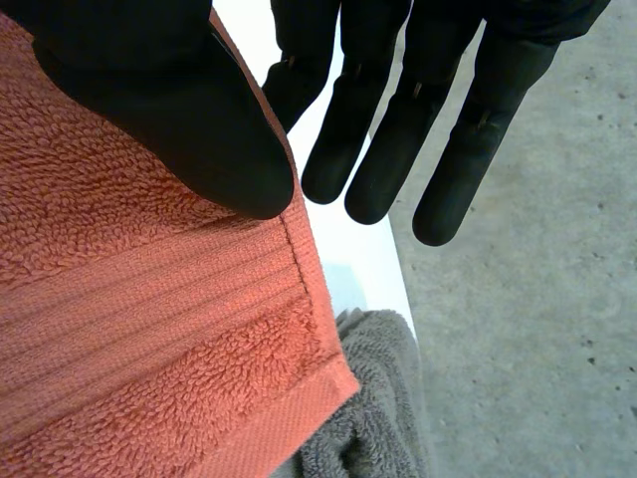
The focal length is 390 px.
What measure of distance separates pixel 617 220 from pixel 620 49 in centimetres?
18.7

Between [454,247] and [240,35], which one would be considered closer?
[240,35]

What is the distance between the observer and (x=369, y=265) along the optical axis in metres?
0.433

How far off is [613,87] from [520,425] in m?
0.438

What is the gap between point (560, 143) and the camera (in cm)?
45.7

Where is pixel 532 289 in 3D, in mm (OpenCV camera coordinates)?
(277, 68, 496)

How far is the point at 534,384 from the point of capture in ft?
1.686

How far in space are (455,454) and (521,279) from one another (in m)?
0.285

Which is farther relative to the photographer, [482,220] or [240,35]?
[482,220]

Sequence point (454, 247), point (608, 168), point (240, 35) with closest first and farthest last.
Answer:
point (240, 35), point (608, 168), point (454, 247)

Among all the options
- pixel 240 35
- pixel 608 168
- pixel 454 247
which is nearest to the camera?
pixel 240 35

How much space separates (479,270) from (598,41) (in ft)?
0.955

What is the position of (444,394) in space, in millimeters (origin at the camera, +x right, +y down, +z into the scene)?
(188, 231, 567)

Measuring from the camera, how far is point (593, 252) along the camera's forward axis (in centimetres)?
46.2

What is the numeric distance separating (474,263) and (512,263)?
46 mm

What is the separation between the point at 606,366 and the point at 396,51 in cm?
47.9

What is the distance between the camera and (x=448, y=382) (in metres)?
0.562

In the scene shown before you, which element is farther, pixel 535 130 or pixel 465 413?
pixel 465 413

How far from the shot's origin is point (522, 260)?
1.626 ft

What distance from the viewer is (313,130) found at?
36.4cm

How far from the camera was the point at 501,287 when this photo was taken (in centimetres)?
51.1

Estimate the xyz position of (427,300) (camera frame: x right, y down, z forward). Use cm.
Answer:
(15.9, 9.1, 55.5)

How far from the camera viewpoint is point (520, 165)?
1.570 feet
